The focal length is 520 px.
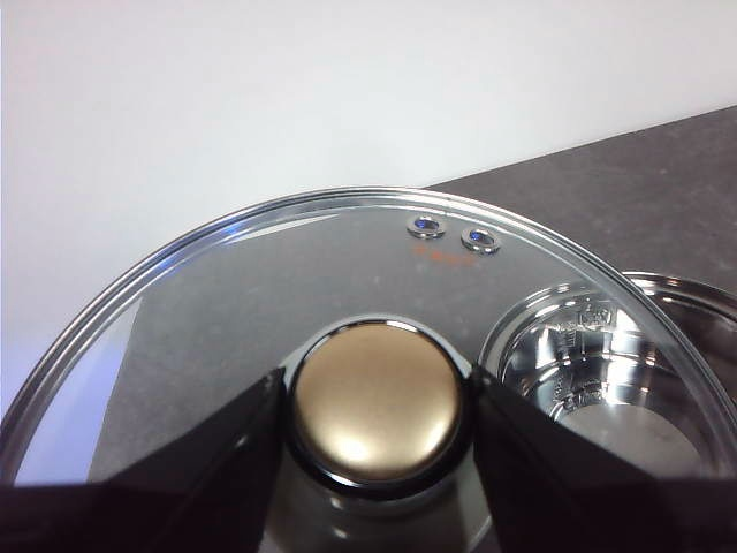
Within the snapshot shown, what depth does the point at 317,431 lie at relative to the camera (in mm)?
107

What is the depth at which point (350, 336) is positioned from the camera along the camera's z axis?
12.2cm

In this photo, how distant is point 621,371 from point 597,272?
0.747 ft

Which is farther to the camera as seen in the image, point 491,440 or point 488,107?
point 488,107

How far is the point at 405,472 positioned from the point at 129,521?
0.053 metres

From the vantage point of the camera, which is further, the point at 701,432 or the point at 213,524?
the point at 701,432

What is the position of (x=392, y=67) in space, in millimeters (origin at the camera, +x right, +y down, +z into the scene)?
(21, -303, 758)

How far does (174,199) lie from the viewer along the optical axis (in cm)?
83.4

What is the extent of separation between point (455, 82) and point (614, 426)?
0.565 m

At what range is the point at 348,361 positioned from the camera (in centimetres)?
11.8

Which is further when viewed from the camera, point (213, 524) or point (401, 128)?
point (401, 128)

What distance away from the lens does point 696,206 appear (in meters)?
0.714

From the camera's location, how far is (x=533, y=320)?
35.6 centimetres

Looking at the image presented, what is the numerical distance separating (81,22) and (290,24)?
0.260 metres

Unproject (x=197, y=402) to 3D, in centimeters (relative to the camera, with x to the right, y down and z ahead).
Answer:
(-18.7, 13.1, 54.7)

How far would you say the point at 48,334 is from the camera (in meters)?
0.937

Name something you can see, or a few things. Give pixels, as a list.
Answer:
- glass lid (266, 288)

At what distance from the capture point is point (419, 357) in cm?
11.8
